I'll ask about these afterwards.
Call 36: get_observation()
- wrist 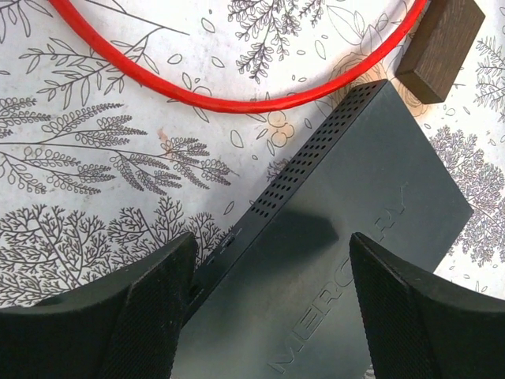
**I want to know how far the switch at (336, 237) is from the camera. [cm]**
15.1 cm.

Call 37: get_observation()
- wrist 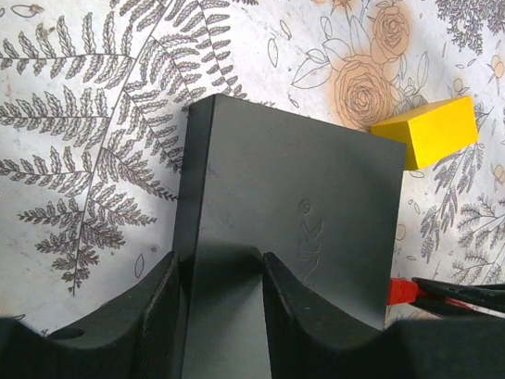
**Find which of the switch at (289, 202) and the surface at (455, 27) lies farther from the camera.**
The surface at (455, 27).

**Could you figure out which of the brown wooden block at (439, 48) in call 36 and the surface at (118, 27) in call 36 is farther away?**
The brown wooden block at (439, 48) in call 36.

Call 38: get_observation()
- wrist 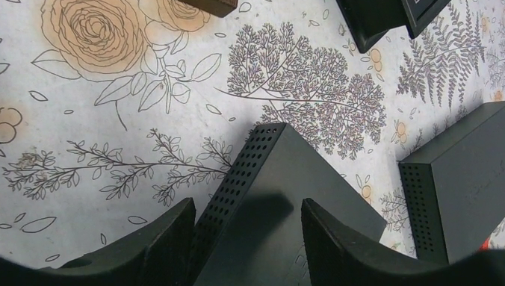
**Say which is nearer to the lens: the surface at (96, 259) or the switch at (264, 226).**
The surface at (96, 259).

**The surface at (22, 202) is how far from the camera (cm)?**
11.6 cm.

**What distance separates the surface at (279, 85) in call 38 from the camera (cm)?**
18.1 cm.

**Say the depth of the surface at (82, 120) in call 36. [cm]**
13.4 cm.

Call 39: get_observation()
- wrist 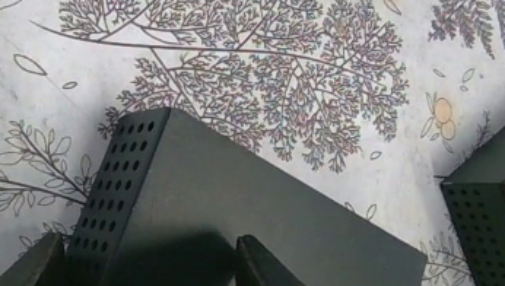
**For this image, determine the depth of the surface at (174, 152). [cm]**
14.3 cm.

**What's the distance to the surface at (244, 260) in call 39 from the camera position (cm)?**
13.5 cm.

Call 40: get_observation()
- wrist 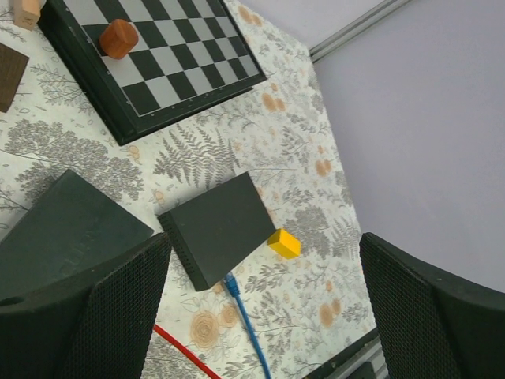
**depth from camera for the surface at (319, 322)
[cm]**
54.9 cm.

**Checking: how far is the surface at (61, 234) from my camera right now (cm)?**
29.1 cm.

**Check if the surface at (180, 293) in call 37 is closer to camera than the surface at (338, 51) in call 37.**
Yes.

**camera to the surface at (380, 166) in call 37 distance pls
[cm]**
17.6 cm.

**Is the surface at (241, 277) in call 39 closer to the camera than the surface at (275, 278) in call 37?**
No.

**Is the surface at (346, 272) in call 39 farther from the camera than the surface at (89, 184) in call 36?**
Yes.

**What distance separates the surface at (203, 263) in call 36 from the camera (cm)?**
15.6 cm.

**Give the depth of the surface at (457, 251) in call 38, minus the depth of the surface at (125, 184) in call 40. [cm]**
-13.5 cm.

